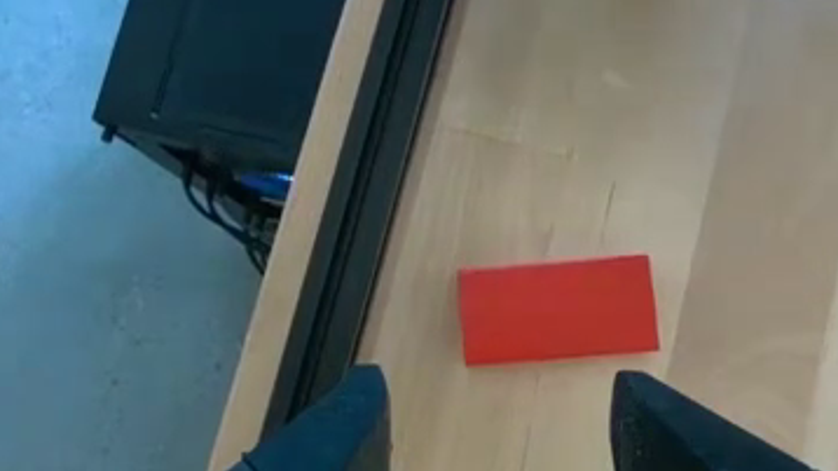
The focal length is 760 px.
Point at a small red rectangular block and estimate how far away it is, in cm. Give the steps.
Location: (560, 310)
Edges: (462, 319), (653, 302)
Size in pixels = √((653 − 462)² + (319 − 302)²) = 192 px
Actual size ≈ 6.0 cm
Distance = focal length × actual size / size in pixels = 760 × 6.0 / 192 = 23.8 cm
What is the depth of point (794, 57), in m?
0.26
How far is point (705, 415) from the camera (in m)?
0.09
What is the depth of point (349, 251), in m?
0.24
